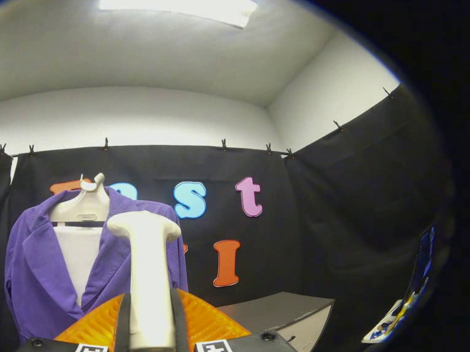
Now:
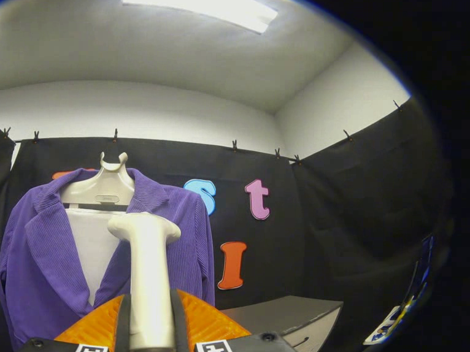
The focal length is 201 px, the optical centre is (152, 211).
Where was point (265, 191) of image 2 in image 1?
[256, 187]
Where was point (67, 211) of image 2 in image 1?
[55, 229]
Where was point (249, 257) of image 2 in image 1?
[243, 254]
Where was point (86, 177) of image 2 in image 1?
[71, 197]
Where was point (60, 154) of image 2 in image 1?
[56, 166]
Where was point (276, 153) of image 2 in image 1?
[267, 148]
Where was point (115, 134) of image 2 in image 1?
[106, 143]
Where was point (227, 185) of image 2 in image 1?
[218, 185]
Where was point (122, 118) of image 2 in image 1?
[113, 125]
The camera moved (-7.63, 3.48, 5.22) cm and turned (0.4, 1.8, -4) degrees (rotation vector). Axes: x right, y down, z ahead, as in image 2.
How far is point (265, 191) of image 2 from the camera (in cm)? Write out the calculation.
Same point in image 1: (256, 187)
Lens distortion: too large to triangulate
Depth: about 114.4 cm
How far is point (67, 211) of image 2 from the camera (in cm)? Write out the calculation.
Same point in image 1: (55, 229)
Lens distortion: too large to triangulate
Depth: about 37.9 cm
